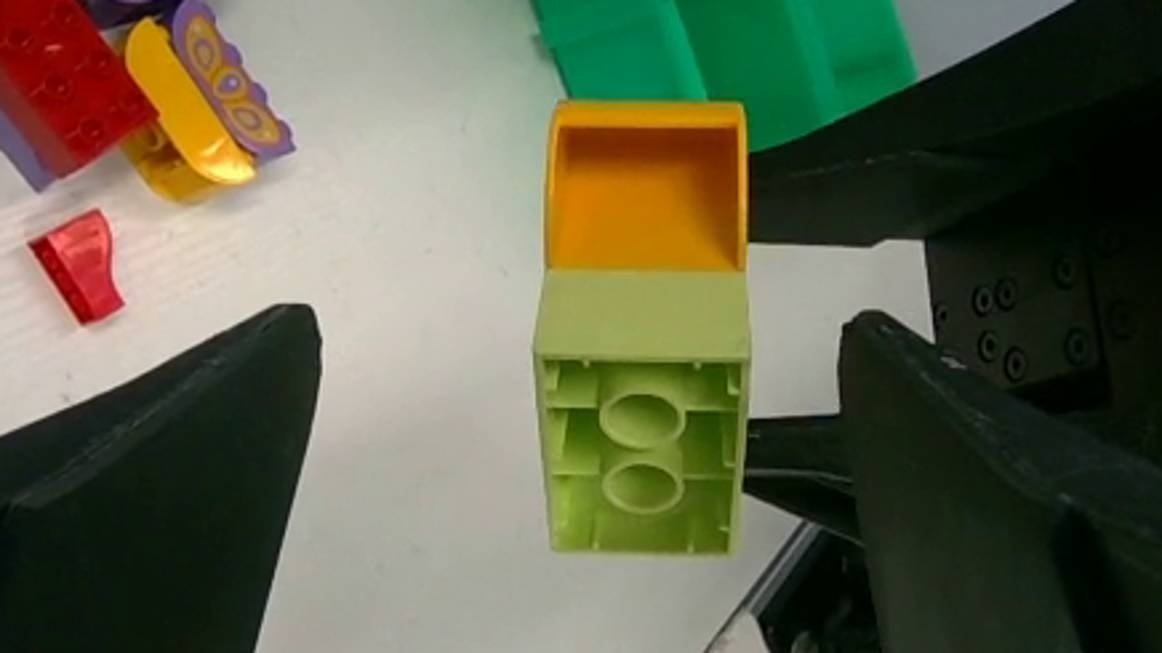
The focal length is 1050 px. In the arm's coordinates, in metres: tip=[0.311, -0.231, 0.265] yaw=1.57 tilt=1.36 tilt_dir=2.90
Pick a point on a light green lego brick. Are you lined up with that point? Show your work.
Light green lego brick: at (640, 353)
Where the gripper would land if lowered vertically: (572, 328)
Gap right in the picture ~ 0.003 m
Gap up in the picture ~ -0.004 m
Picture right, in the arm's axes = (cos(yaw), sin(yaw)) = (cos(1.57), sin(1.57)) = (0.001, 1.000)
Picture up, in the arm's axes = (-sin(yaw), cos(yaw)) = (-1.000, 0.001)
Move = gap right * picture right + gap up * picture up = 0.003 * (0.001, 1.000) + (-0.004) * (-1.000, 0.001) = (0.004, 0.003) m
Goal = tip + move = (0.311, -0.231) + (0.004, 0.003) = (0.315, -0.228) m
Length of the move = sqrt(0.004**2 + 0.003**2) = 0.005 m
Lined up (within 0.02 m)? 0.005 < 0.02, so yes
